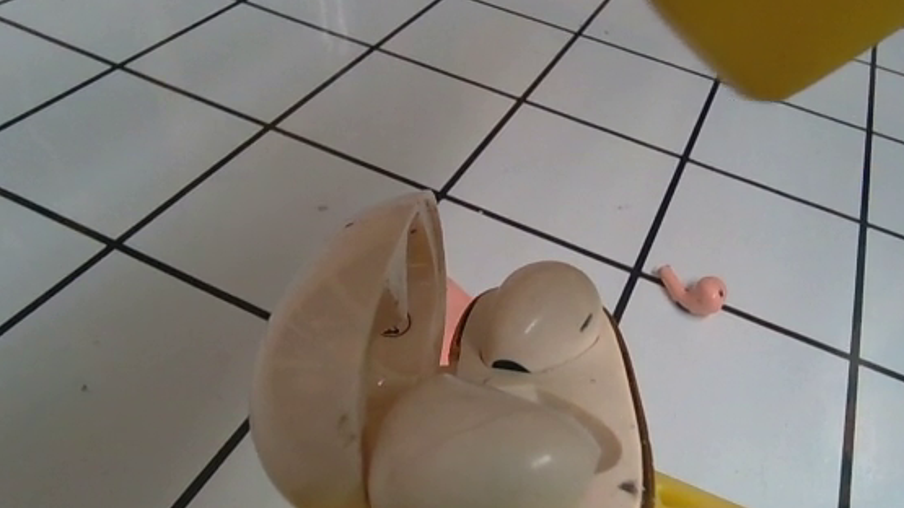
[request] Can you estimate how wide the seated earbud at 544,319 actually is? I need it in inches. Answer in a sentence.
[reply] From the image, the width of the seated earbud at 544,319 is estimated at 0.6 in.
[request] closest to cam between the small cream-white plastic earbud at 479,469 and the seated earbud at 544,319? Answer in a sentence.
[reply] For the small cream-white plastic earbud at 479,469 versus the seated earbud at 544,319, closer to the camera is the small cream-white plastic earbud.
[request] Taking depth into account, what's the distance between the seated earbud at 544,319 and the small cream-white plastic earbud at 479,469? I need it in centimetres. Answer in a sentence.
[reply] The vector from the seated earbud at 544,319 to the small cream-white plastic earbud at 479,469 has a length of 2.8 cm.
